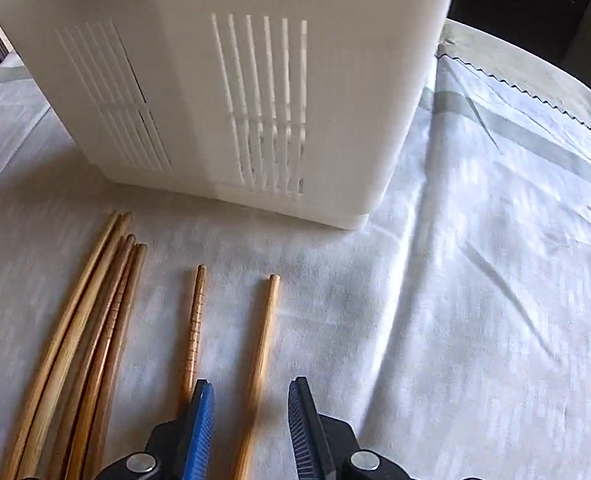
Given the cloth-covered desk at (520, 291) and point (160, 67), return the one farther from the camera. Format: JSON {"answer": "cloth-covered desk at (520, 291)"}
The ridged chopstick at (196, 314) — depth? (Unit: centimetres) Format: JSON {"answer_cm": 13.7}
How far into the scene is point (216, 276), counting from the camera? (Unit: centimetres) Format: JSON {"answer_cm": 14.8}
What is the depth value of point (455, 409)? (Unit: centimetres) Format: JSON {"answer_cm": 12.5}
